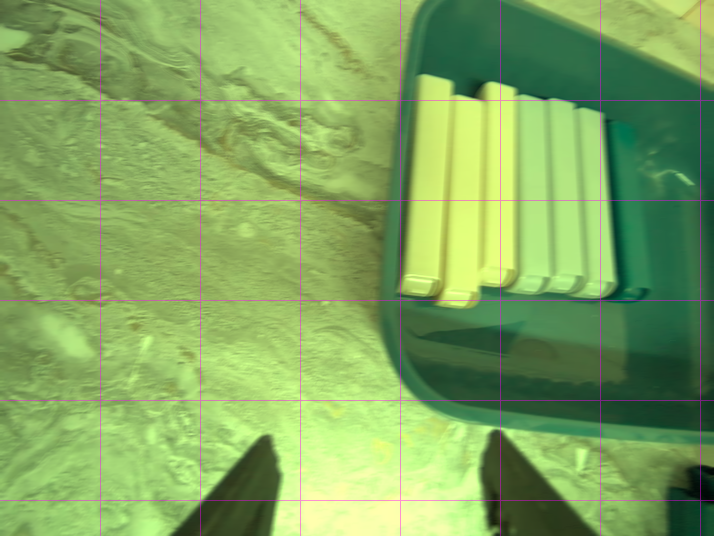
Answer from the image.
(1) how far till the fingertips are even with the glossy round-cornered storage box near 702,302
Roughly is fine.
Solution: Estimated 7 inches.
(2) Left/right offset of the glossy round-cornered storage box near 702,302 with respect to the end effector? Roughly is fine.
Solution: Should be 12 inches right.
